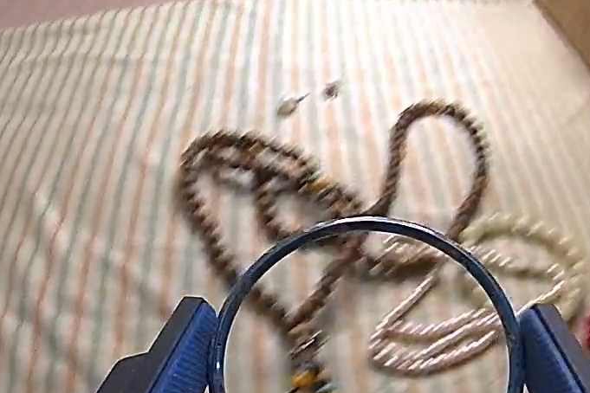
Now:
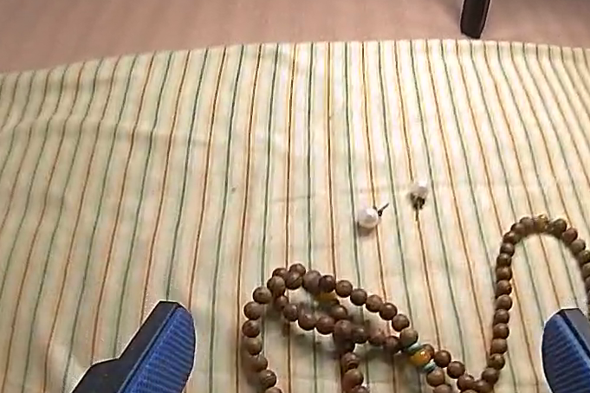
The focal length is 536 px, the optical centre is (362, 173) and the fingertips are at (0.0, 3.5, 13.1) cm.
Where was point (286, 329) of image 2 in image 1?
[216, 175]
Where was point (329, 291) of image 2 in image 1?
[251, 145]
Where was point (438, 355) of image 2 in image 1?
[336, 185]
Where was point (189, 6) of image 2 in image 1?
out of view
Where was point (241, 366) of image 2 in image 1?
[178, 199]
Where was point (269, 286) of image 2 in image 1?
[202, 140]
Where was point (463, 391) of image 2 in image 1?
[357, 215]
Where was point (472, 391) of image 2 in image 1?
[365, 216]
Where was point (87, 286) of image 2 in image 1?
[68, 156]
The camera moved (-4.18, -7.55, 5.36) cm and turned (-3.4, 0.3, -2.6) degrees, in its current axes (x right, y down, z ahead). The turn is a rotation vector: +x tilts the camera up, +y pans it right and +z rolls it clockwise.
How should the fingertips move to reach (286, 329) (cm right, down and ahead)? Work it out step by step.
Same point in image 1: (216, 175)
Lens distortion: small
Corrected for the turn = (216, 175) rotated by (3.4, -0.3, 2.6) degrees = (213, 136)
Shift in y = 136 - 329 = -193 px
Pixels from centre = 136 - 173 = -37 px
Depth = (focal length * move down - pixels from centre * move ahead) / shift = (536 * (-7.55) - (-37) * 5.36) / (-193) = (-4046.8 - (-198.32)) / (-193) = -3848.48 / (-193) = 19.9 cm
Right of the camera ≈ -2.9 cm
Down from the camera ≈ 6.0 cm
From the fingertips = (right, down, depth) - fingertips = (-2.9, 6.0, 19.9) - (0.0, 3.5, 13.1) = (-2.9, 2.5, 6.8) cm
Would the fingertips close on that exact spot? no
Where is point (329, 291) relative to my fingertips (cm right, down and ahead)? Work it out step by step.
Same point in image 1: (251, 145)
Lens distortion: small
Corrected for the turn = (251, 145) rotated by (3.4, -0.3, 2.6) degrees = (250, 108)
Shift in y = 108 - 291 = -183 px
Pixels from centre = 108 - 173 = -65 px
Depth = (focal length * move down - pixels from centre * move ahead) / shift = (536 * (-7.55) - (-65) * 5.36) / (-183) = (-4046.8 - (-348.4)) / (-183) = -3698.4 / (-183) = 20.2 cm
Right of the camera = (x - centre x) * depth / focal length = (329 - 362) * 20.2 / 536 = -1.2 cm
Down from the camera = (y - centre y) * depth / focal length = (291 - 173) * 20.2 / 536 = 4.4 cm
From the fingertips = (right, down, depth) - fingertips = (-1.2, 4.4, 20.2) - (0.0, 3.5, 13.1) = (-1.2, 0.9, 7.1) cm
Would the fingertips close on that exact spot? no
